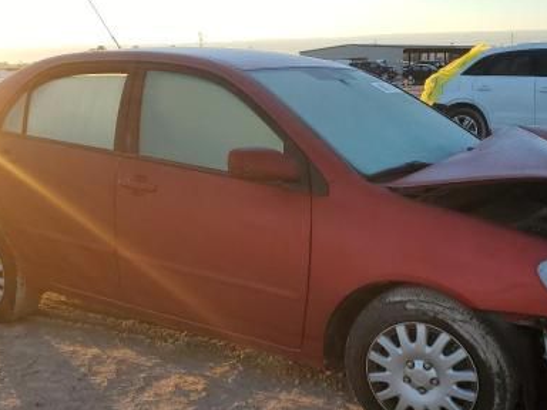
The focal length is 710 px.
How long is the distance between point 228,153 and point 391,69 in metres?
48.1

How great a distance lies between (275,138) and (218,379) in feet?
4.23

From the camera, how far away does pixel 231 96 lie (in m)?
3.42

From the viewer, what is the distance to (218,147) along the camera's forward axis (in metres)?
3.42

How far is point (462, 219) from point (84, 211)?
6.56 ft

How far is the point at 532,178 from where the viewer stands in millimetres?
2688

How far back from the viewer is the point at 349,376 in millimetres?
3125

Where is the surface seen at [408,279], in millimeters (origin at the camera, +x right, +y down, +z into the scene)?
(551, 306, 2872)

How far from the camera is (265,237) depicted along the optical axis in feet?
10.5

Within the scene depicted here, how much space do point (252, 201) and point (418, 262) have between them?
0.82m

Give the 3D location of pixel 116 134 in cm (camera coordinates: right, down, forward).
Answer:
(-81, -36, 375)

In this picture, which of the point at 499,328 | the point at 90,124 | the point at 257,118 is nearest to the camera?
the point at 499,328

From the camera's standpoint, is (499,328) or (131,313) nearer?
(499,328)

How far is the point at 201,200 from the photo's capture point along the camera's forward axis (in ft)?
11.1

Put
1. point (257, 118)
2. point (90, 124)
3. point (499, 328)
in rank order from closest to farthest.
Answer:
point (499, 328)
point (257, 118)
point (90, 124)

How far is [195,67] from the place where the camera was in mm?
3564

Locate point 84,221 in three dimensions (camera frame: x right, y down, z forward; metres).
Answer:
(-0.99, 0.09, 3.82)

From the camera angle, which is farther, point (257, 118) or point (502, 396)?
point (257, 118)

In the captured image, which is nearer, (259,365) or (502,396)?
(502,396)

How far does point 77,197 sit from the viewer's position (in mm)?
3833

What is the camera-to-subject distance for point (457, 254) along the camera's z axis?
9.16 ft

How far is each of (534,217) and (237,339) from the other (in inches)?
59.1

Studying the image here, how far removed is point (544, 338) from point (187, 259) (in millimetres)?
1674
